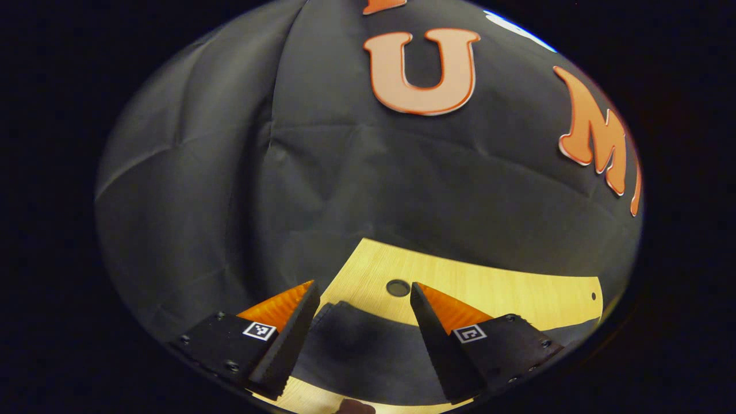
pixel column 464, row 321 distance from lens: 7.5 cm
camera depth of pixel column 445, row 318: 8.1 cm
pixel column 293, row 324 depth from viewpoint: 7.7 cm
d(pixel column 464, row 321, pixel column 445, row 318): 1.2 cm
